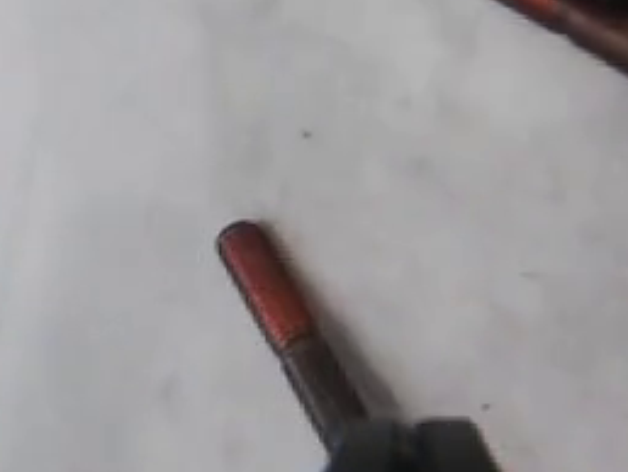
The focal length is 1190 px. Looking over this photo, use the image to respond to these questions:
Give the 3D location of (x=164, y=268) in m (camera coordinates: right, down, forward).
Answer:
(-0.033, 0.007, 0.264)

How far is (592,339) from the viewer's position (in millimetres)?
172

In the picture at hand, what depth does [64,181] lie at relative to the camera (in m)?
0.29

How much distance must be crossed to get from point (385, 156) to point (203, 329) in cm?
7.7

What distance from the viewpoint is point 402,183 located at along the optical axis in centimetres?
19.6

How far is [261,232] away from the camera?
23.0 centimetres

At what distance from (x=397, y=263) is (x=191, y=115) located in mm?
62

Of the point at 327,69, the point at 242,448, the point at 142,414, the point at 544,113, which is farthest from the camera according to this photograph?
the point at 142,414

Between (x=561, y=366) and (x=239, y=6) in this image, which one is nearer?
(x=561, y=366)

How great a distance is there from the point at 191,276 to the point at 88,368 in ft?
0.20

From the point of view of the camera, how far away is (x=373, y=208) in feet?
0.67

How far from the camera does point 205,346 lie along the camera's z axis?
0.26m

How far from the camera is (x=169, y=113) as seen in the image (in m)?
0.25

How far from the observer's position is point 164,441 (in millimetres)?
283

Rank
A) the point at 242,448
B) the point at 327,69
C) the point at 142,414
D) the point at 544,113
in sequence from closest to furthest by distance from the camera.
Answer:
the point at 544,113 → the point at 327,69 → the point at 242,448 → the point at 142,414

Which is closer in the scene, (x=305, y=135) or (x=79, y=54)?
(x=305, y=135)

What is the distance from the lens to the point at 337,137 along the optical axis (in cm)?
20.7

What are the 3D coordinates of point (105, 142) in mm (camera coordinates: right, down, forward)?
(-47, -21, 271)

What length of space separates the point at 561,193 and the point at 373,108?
4.1 cm

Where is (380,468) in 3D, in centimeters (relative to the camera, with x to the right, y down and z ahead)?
(0.6, 2.0, 10.2)

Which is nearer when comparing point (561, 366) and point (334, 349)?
point (561, 366)

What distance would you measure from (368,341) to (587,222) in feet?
0.19

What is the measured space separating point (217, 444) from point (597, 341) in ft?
0.38
